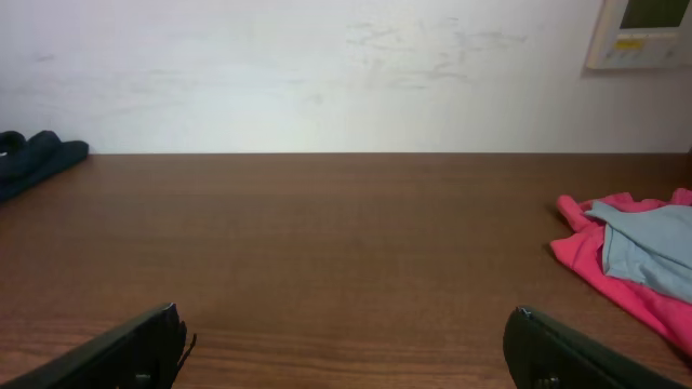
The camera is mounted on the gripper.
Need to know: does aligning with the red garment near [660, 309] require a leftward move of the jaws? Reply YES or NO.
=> NO
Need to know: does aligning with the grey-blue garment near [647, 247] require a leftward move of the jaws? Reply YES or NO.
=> NO
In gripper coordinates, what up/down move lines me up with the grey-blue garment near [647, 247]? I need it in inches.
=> down 5 in
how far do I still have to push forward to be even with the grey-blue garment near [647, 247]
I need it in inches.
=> about 9 in
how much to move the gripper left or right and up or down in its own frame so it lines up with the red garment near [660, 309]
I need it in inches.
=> right 10 in and down 5 in
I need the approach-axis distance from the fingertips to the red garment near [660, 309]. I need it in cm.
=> about 15 cm
